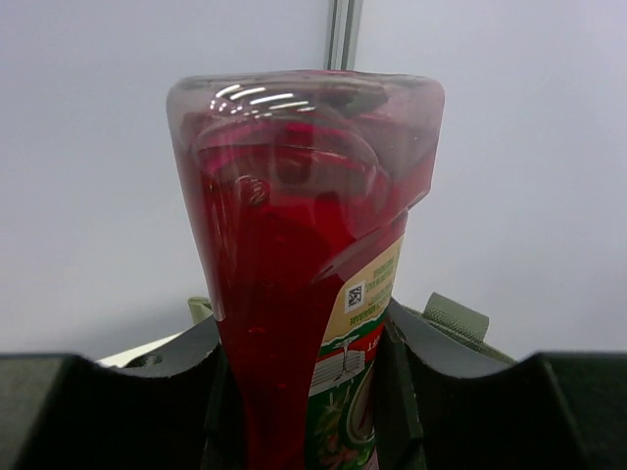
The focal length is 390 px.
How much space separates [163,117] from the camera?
453 millimetres

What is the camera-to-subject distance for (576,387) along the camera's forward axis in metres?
0.032

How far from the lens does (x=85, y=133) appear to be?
41.9 cm

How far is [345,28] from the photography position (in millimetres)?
497

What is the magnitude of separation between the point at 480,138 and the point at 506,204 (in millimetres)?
72

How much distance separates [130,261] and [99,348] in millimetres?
155

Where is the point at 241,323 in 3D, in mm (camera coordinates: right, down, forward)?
(-16, 18, 80)

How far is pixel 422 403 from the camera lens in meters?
0.062

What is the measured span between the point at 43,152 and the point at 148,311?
275mm

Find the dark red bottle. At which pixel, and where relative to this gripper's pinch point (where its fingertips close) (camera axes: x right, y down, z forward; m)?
[295, 246], offset (-0.002, -0.018, -0.076)

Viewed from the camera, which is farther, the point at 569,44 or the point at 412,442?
the point at 569,44

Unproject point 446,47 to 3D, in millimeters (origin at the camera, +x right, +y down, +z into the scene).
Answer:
(134, -200, 396)

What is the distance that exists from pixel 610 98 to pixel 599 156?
4.3 centimetres

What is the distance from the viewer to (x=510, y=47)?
1.119 feet

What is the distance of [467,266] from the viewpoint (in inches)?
17.29

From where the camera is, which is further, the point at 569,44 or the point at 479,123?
the point at 479,123

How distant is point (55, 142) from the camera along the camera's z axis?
0.408 metres

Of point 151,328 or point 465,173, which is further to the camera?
point 151,328
